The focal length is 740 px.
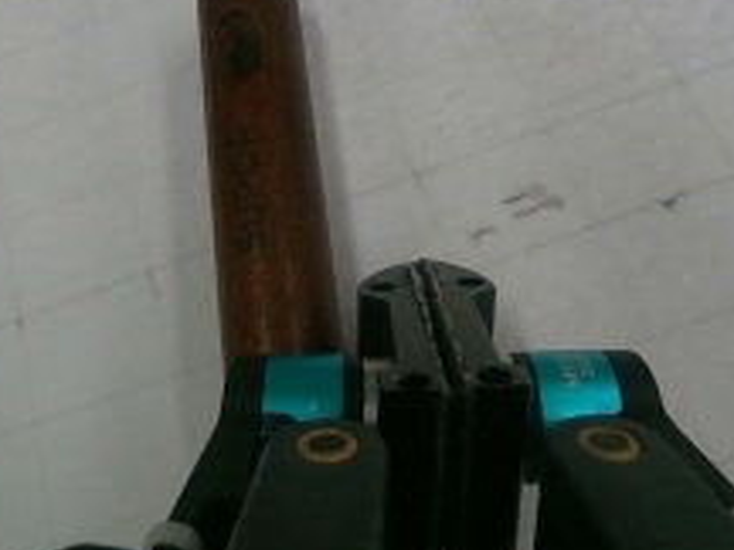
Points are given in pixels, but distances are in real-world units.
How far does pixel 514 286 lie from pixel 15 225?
0.087m

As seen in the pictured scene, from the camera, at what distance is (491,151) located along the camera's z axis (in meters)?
0.122

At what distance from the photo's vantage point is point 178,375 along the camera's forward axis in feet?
0.374

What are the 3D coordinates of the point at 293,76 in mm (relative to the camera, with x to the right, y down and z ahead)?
(-10, -28, 106)

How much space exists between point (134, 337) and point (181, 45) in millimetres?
58

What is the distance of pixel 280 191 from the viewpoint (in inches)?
3.77

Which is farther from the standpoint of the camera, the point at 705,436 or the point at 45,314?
the point at 45,314

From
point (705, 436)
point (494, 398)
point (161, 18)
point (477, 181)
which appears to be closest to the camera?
point (494, 398)

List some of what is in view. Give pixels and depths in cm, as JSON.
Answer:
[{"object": "handle", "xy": [259, 171], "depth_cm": 9.7}]

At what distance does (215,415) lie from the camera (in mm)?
111

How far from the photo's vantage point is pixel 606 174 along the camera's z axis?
117 mm

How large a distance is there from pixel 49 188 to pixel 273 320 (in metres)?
0.066

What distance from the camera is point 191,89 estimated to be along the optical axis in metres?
0.136

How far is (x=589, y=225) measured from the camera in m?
0.114

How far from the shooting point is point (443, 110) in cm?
12.6

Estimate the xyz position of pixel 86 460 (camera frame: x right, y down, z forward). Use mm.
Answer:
(-43, 28, 111)

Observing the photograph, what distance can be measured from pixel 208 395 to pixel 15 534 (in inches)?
1.40

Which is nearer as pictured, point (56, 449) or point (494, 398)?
point (494, 398)
